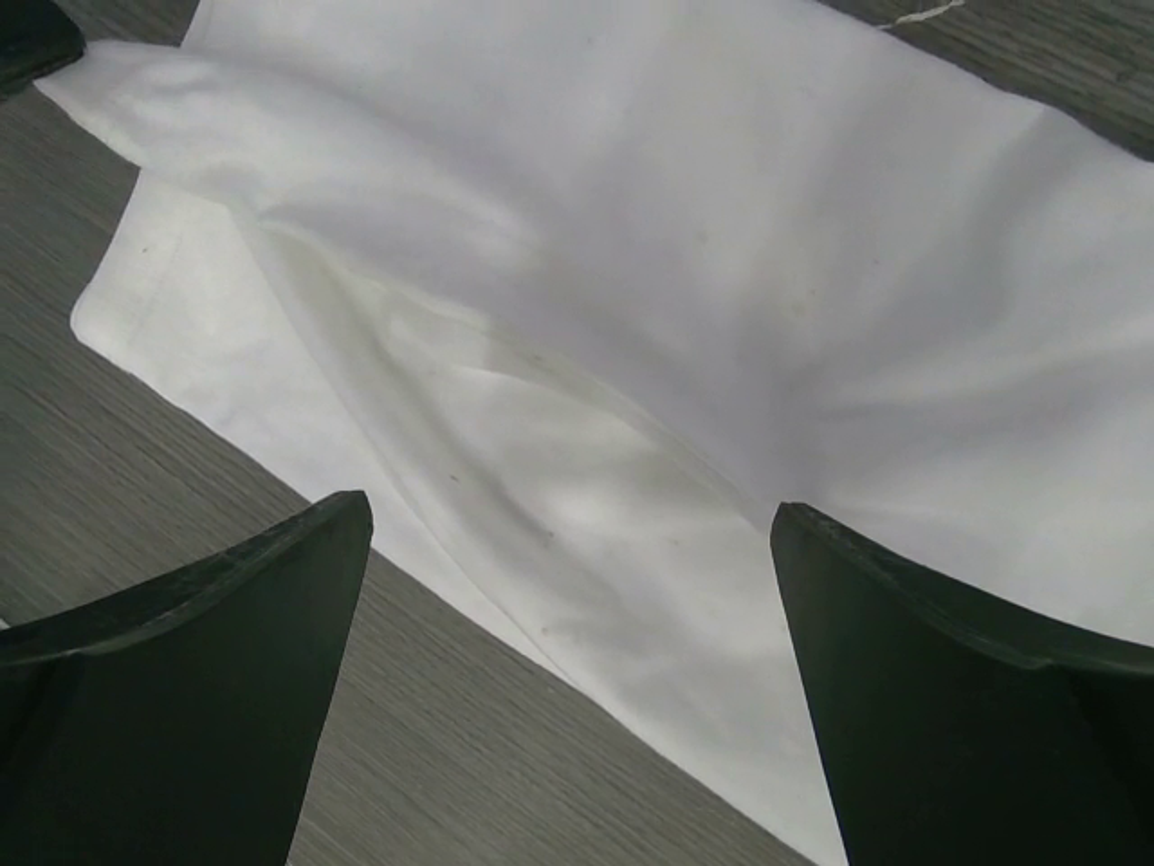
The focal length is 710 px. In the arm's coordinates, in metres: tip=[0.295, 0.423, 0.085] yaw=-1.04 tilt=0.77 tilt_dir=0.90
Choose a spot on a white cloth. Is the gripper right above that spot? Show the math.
White cloth: at (590, 280)
Spot straight below the gripper: (640, 460)
Gap right in the image ≈ -0.015 m
Gap up in the image ≈ 0.052 m
Image right, in the arm's axes = (cos(yaw), sin(yaw)) = (cos(-1.04), sin(-1.04)) = (0.506, -0.862)
Image up, in the arm's axes = (-sin(yaw), cos(yaw)) = (0.862, 0.506)
Move = gap right · image right + gap up · image up = -0.015 · (0.506, -0.862) + 0.052 · (0.862, 0.506) = (0.037, 0.039) m
Target = tip + move = (0.295, 0.423) + (0.037, 0.039) = (0.332, 0.462) m
Distance to move = √(0.037² + 0.039²) = 0.054 m
Lined up (within 0.02 m)? 0.054 ≥ 0.02, so no
